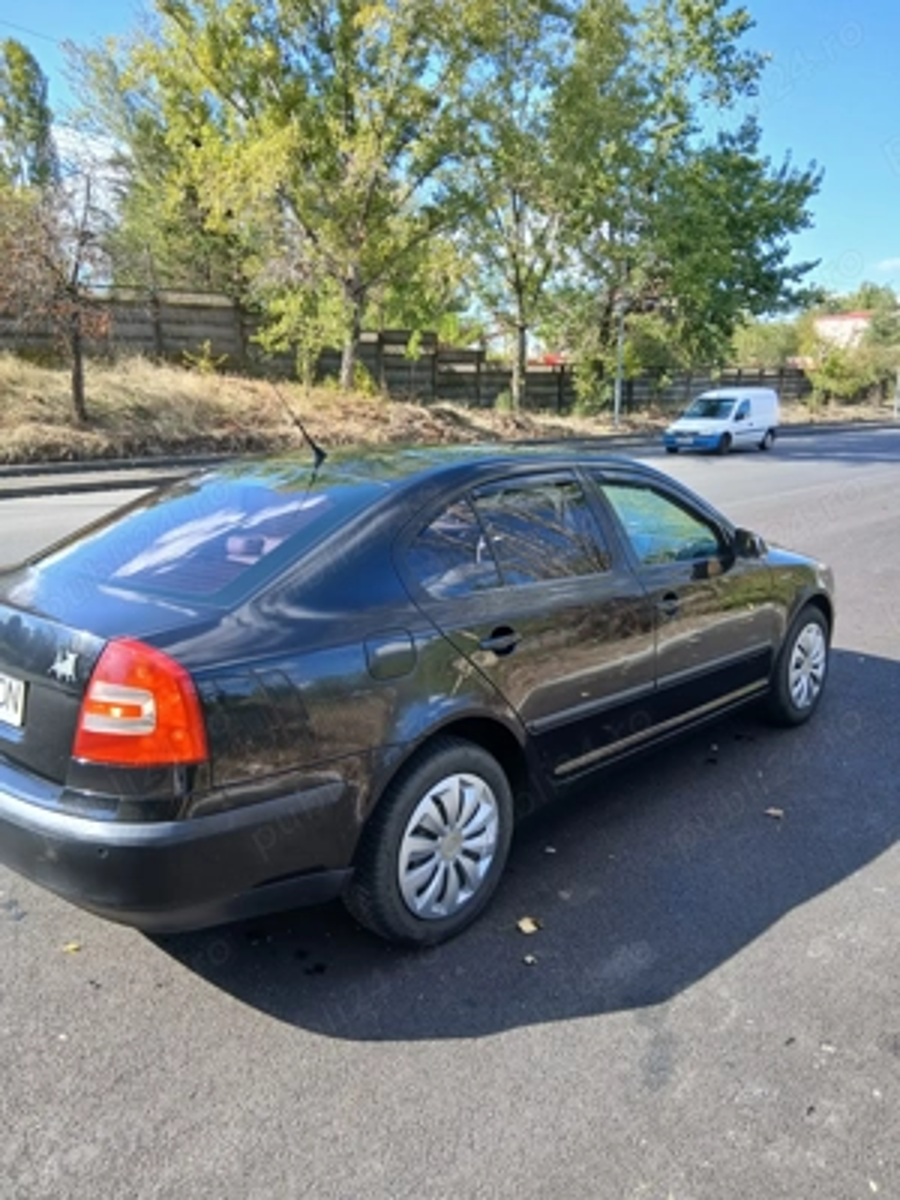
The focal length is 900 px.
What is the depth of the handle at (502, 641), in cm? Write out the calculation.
Edge pixels: (483, 651), (511, 627)
True span ≈ 11.2 cm
Span in pixels = √((511 - 483)² + (651 - 627)²) = 37 px
Distance from the camera = focal length × true span / span in pixels = 900 × 11.2 / 37 = 272.4 cm
